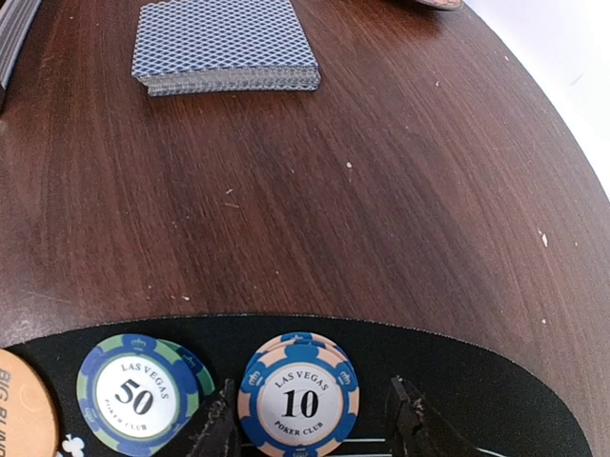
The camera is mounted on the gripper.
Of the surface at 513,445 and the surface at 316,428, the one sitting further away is the surface at 513,445.
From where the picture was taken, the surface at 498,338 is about 5 inches away.
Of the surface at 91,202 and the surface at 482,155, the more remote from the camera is the surface at 482,155.
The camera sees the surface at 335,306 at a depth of 5 inches.
